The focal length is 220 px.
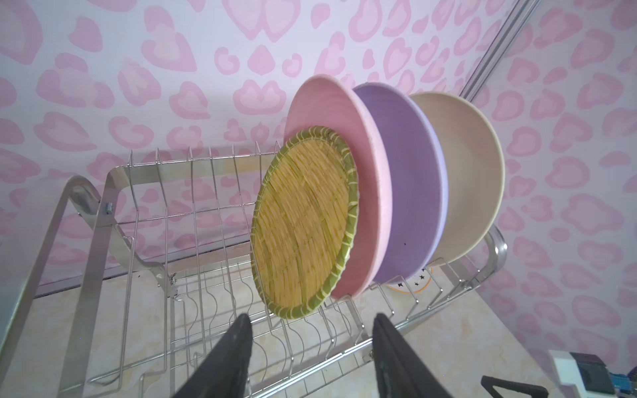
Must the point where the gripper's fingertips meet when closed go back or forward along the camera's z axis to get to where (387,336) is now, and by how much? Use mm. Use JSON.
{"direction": "back", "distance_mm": 17}

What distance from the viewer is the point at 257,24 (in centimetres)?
35.0

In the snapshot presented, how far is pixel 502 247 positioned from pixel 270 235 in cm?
24.7

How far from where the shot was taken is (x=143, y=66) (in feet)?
1.06

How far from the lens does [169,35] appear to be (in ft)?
1.03

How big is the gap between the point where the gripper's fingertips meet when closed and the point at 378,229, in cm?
7.5

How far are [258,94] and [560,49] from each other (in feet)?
2.19

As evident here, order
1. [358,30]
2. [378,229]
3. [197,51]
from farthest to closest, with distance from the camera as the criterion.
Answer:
[358,30] → [197,51] → [378,229]

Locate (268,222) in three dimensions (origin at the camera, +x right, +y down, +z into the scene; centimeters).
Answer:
(-5.2, 2.7, 27.2)

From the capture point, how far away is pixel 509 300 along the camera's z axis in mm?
666

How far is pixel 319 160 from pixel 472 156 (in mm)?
158

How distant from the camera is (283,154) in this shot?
0.27 m

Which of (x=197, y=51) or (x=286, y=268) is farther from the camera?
(x=197, y=51)

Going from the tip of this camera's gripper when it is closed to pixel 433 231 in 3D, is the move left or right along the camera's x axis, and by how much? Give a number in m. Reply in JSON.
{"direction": "right", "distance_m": 0.095}

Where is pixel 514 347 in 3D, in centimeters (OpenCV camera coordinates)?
(53.7, 36.7, 58.5)

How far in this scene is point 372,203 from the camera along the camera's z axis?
0.15 meters

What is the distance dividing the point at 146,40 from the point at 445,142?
1.351ft

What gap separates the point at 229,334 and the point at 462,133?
26.4cm

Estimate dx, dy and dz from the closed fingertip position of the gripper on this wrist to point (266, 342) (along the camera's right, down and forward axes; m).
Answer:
(-0.098, 0.243, 0.389)

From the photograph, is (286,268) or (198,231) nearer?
(286,268)

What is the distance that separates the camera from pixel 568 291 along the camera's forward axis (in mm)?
547

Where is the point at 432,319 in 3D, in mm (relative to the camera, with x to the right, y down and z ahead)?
(323, 302, 590)

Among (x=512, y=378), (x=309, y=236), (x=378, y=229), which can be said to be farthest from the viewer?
(x=512, y=378)

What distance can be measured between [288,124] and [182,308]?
466 millimetres

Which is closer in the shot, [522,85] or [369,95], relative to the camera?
[369,95]

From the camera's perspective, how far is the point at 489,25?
53.2 cm

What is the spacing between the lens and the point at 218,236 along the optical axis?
626mm
